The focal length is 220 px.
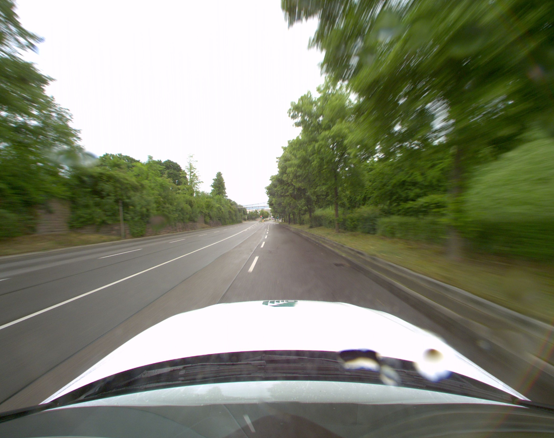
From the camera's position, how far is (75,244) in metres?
12.3

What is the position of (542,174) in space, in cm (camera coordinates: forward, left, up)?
(893, -1090, 179)

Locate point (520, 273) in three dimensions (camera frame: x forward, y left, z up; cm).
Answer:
(373, -416, -93)

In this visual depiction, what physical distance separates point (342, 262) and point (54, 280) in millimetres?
8415

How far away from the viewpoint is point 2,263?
27.0ft

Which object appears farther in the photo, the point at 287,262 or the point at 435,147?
the point at 287,262

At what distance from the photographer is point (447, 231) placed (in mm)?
5004

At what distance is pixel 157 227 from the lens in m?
21.1

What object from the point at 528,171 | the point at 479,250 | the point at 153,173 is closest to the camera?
the point at 479,250

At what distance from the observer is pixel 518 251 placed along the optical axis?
4.20m

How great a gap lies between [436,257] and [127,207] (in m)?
20.1

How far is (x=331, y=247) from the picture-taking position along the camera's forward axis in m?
10.3

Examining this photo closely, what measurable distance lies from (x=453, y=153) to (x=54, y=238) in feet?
59.7

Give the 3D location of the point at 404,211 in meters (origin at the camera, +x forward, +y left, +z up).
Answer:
(13.24, -7.76, 0.47)

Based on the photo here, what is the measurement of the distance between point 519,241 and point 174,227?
26564 millimetres

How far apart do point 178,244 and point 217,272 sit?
912 centimetres

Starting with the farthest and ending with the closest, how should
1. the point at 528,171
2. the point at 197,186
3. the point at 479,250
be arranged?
1. the point at 197,186
2. the point at 528,171
3. the point at 479,250

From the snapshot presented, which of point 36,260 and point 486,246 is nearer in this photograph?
point 486,246

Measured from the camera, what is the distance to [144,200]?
62.4 ft

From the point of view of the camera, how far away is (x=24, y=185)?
1142cm

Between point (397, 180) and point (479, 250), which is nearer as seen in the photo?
point (479, 250)

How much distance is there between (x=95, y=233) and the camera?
15179 mm

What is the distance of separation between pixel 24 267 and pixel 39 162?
342 inches
